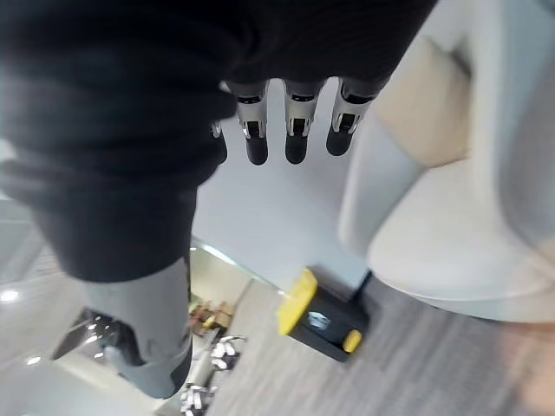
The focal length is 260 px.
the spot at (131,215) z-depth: 6.4 centimeters
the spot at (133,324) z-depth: 9.3 centimeters
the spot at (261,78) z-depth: 8.0 centimeters
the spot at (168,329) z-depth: 15.7 centimeters
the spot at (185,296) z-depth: 10.7 centimeters
